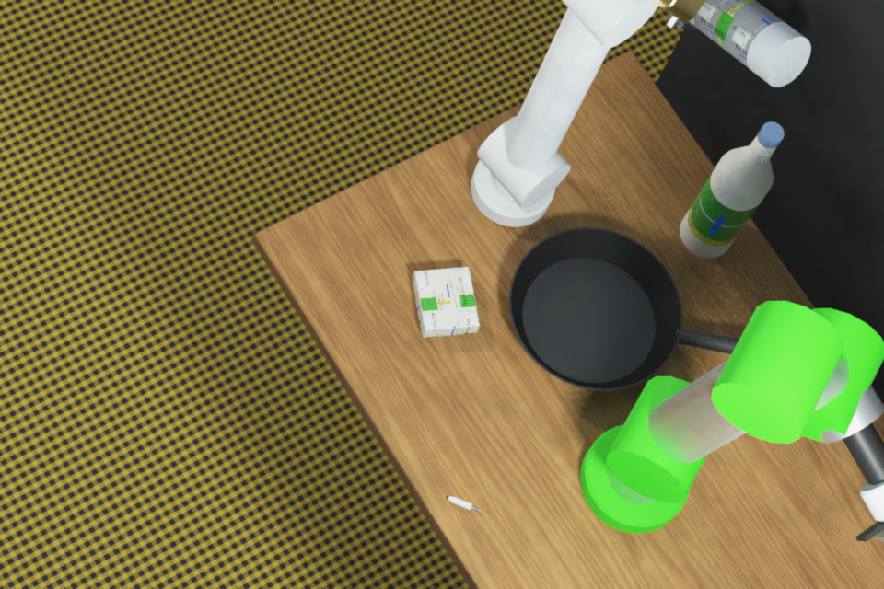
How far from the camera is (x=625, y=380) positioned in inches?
107.18

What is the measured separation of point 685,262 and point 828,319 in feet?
1.513

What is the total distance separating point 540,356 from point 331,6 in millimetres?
1370

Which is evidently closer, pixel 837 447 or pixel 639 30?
pixel 837 447

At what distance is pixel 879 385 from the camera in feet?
9.918

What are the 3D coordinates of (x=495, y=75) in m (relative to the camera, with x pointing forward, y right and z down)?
(3.897, 0.103, -0.421)

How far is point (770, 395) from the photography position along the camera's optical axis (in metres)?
2.186

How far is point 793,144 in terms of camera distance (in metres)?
2.932

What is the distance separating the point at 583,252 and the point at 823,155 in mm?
380

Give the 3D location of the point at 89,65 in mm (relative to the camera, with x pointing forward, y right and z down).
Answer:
(3759, -652, -424)

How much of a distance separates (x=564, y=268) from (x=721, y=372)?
52.4cm

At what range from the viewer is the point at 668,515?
2.639 m

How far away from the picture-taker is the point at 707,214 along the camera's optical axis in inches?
108.28

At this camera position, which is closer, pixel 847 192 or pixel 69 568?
pixel 847 192

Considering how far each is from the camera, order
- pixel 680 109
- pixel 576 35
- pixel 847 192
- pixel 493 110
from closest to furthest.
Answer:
pixel 576 35 < pixel 847 192 < pixel 680 109 < pixel 493 110

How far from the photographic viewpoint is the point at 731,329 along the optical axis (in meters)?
2.804

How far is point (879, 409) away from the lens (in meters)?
2.391
